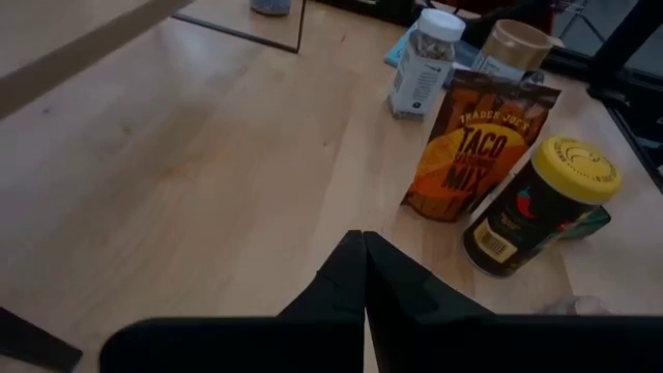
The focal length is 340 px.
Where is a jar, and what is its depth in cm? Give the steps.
Location: (429, 53)
Opposite edges: (402, 57), (446, 74)
Apparent size = √((446 − 402)² + (74 − 57)²) = 47 px
True size ≈ 4.9 cm
Distance = focal length × true size / apparent size = 340 × 4.9 / 47 = 35.4 cm
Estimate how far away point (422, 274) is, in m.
0.07
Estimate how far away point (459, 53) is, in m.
0.52
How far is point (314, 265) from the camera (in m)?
0.24
